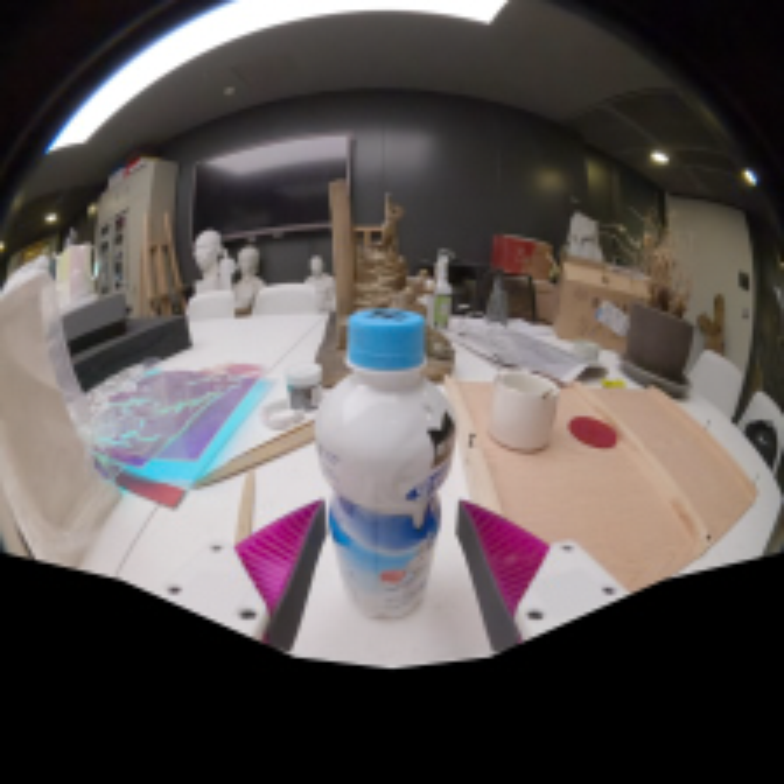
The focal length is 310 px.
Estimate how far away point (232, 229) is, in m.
2.10
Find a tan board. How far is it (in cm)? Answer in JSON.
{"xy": [642, 491], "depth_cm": 27.4}
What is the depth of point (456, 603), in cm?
18.9
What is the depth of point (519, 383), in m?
0.41
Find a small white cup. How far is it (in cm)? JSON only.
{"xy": [523, 411], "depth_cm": 34.9}
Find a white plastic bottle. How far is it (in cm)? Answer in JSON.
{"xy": [383, 474], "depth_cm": 10.0}
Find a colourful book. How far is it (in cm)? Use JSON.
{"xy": [183, 421], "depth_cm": 35.0}
